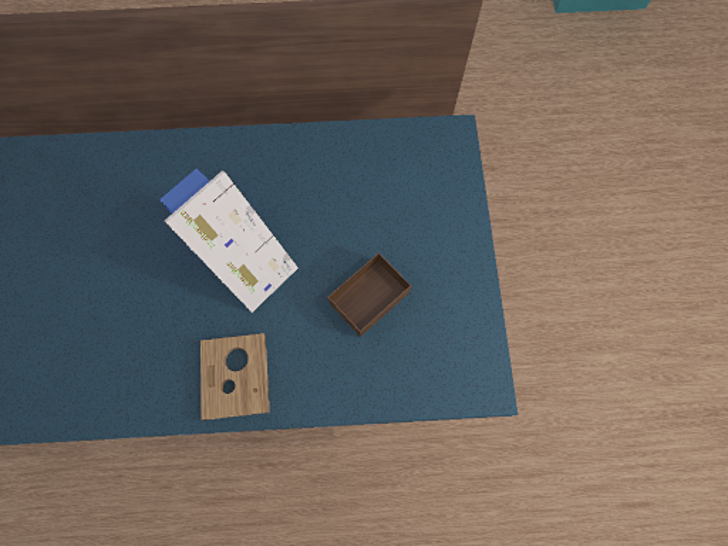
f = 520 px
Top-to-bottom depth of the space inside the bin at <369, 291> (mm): 37
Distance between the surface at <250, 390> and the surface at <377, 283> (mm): 270
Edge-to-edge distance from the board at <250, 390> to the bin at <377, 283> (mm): 117
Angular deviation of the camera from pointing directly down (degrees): 19
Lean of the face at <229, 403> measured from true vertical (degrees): 90
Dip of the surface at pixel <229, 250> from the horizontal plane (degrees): 58
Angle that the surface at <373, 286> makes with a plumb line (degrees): 90
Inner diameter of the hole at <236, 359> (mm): 39
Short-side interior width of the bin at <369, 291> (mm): 75
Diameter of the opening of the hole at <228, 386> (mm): 23
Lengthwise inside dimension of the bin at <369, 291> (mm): 110
